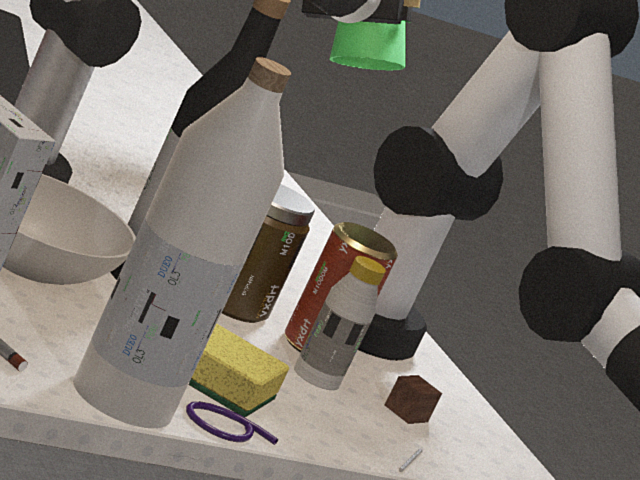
Operator: From this vantage point, how far off is the bottle located at <187, 255>?
1. 15.64 metres 2. 1.89 metres 3. 7.73 metres 4. 3.82 metres
Robot: 2
Operator: The block located at <413, 399> is how far from the camera?
1. 7.67 metres 2. 14.34 metres 3. 2.19 metres 4. 4.10 metres
Robot: 3
Operator: Pixel <26, 467> — depth?
1. 2.02 metres 2. 3.59 metres
Robot: 2
Operator: Depth reading at pixel <172, 441>?
1. 5.42 metres 2. 3.25 metres 3. 1.95 metres
Robot: 3
Operator: Can you measure the bottle located at <187, 255> to the block located at <413, 399>?
1. 0.38 metres 2. 0.24 metres 3. 0.62 metres
Robot: 1
Operator: What's the z-distance of pixel <150, 423> from the camera?
1. 1.94 metres 2. 3.88 metres
Robot: 1
Operator: how much behind pixel <176, 373> is pixel <387, 237>
1. 0.23 metres 2. 0.60 metres 3. 0.37 metres 4. 0.15 metres
Robot: 3
